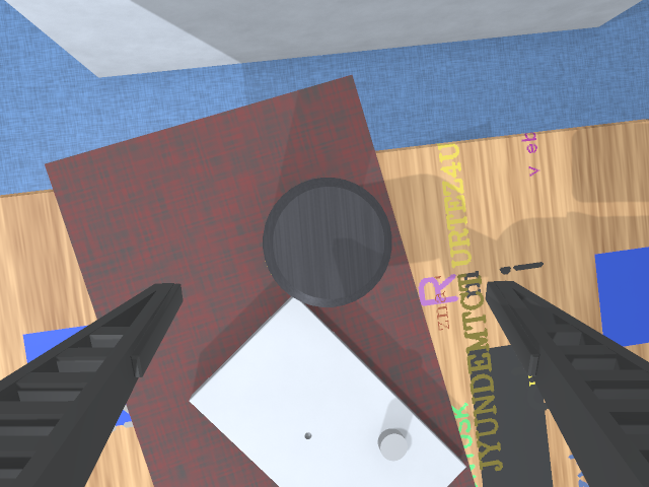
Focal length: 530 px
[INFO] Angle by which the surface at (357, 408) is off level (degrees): 0
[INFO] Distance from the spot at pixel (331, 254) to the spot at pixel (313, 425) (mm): 169
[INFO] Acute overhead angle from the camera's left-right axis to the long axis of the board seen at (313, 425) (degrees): 45
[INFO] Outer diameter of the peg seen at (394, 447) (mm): 17
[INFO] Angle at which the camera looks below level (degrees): 84
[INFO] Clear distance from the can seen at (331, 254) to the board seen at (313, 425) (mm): 12
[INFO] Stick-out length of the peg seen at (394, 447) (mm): 9
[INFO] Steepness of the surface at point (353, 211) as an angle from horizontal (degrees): 0
